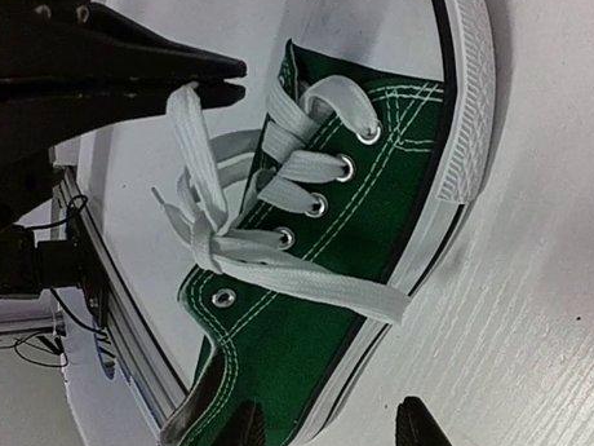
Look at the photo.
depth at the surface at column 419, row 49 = 13 centimetres.
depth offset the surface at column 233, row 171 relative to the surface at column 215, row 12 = -11 centimetres.
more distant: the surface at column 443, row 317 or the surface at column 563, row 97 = The surface at column 443, row 317.
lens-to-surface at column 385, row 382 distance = 19 centimetres.
